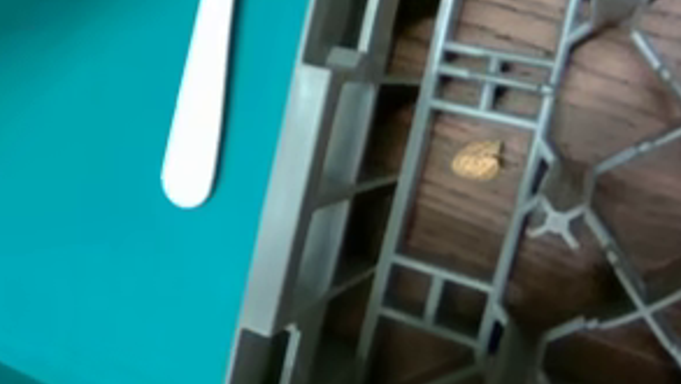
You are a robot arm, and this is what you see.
Prompt: Relative to the spot at (x=568, y=171), how far back does the spot at (x=212, y=245) sit? A rough figure will do.
Response: About 0.05m

Prompt: Distance of the spot at (x=294, y=315) from the lens? A rough figure will do.
Response: About 0.20m

Prompt: Estimate the camera's range to the spot at (x=428, y=366). A rough figure will do.
Response: About 0.27m

Prompt: Distance between the spot at (x=568, y=171) and the spot at (x=294, y=315) please
A rough figure will do.
Response: About 0.10m

